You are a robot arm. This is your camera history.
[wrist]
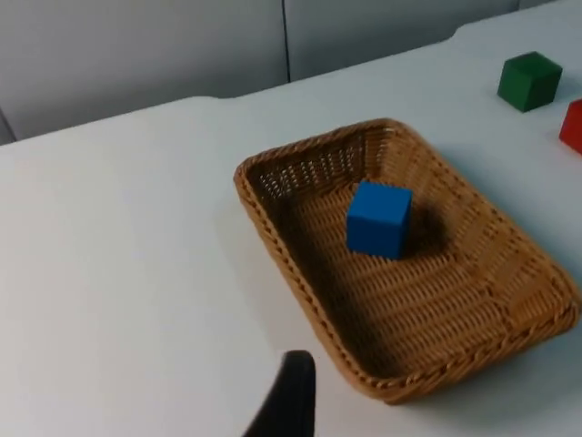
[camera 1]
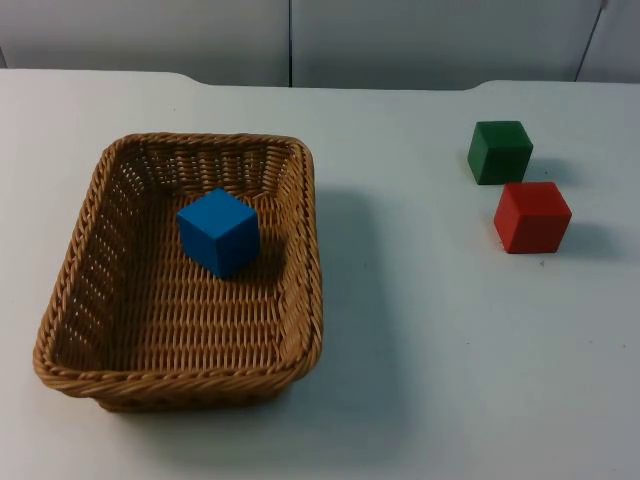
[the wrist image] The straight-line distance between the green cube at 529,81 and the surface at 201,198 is 16.5 in.
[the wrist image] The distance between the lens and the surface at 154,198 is 25.4 in.
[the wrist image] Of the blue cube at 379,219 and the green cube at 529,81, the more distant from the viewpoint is the green cube.
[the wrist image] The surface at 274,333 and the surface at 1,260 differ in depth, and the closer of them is the surface at 274,333.
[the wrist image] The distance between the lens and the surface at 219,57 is 32.0 in.
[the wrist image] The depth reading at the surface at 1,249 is 23.8 in.
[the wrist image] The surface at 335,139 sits 23.4 in from the camera.
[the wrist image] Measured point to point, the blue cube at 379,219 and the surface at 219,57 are 17.0 in apart.
